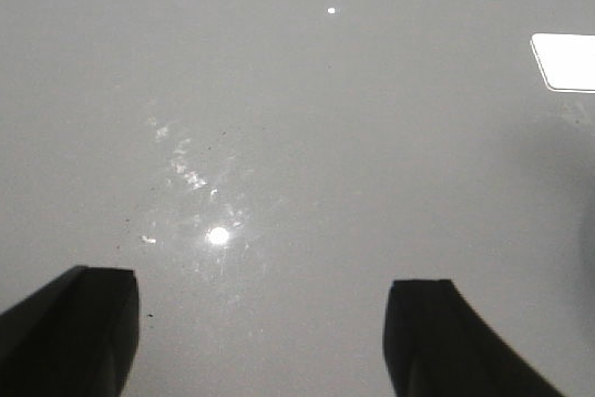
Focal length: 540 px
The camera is 12.4 inches above the tabletop.
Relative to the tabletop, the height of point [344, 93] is 0.0 inches.
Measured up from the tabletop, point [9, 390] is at 9.4 inches.
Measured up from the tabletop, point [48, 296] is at 8.9 inches.
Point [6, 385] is 9.4 inches above the tabletop.
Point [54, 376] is 9.3 inches above the tabletop.
